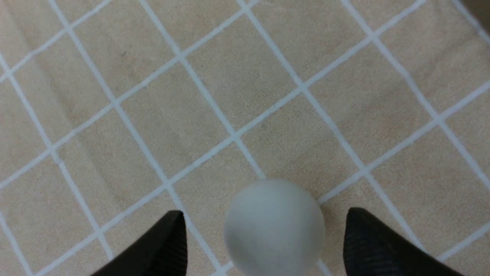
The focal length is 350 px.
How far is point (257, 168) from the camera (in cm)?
16.0
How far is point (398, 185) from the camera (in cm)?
15.2
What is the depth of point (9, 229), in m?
0.170
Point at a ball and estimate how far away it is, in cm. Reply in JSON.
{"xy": [274, 221], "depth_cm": 12.2}
